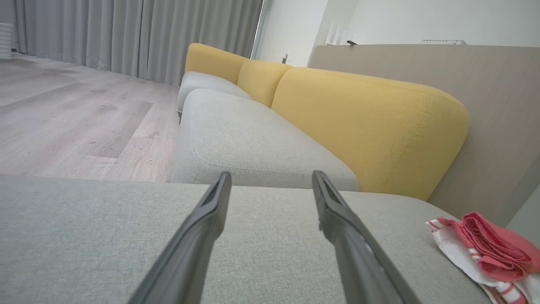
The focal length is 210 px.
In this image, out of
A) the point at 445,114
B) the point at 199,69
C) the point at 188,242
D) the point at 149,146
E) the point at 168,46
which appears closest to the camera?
the point at 188,242

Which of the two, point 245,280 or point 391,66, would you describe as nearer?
point 245,280

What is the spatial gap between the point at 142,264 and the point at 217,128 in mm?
510

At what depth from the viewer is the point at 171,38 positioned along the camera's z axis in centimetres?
287.4

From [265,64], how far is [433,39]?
1.22 meters

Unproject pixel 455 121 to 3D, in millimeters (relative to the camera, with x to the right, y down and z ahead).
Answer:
(587, -125, 630)

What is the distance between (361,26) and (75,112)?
2.15 m

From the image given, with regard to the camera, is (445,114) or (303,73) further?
(303,73)

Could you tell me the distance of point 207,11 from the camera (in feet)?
9.48

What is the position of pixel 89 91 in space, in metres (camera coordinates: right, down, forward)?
(-1.571, -0.602, 1.734)

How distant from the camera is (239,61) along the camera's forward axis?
248.8cm

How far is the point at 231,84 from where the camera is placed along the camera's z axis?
210.3 cm

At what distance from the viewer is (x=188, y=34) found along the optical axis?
293.2 centimetres

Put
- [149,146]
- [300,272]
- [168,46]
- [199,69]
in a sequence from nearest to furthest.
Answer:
[300,272], [149,146], [199,69], [168,46]

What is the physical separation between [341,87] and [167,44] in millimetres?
2974

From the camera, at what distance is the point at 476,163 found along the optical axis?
2.241ft

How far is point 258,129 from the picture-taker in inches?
28.22

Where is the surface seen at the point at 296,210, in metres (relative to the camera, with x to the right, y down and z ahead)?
(0.041, 0.075, 0.314)

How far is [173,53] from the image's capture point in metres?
2.96

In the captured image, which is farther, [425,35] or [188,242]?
[425,35]

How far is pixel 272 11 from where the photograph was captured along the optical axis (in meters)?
2.70

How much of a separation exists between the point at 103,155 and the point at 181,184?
35.51 inches

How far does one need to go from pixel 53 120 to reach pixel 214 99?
0.95m
